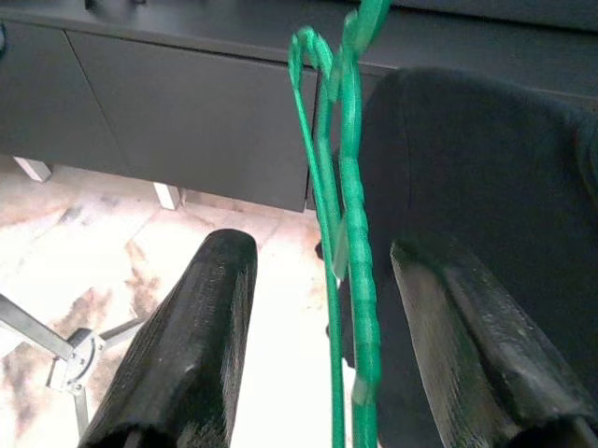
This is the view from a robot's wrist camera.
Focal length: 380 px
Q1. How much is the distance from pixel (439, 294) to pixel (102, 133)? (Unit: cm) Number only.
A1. 77.4

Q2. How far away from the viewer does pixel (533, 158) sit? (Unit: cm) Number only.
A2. 20.7

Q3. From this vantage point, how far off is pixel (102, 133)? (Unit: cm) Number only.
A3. 70.7

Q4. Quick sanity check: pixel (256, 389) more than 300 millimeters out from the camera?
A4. yes

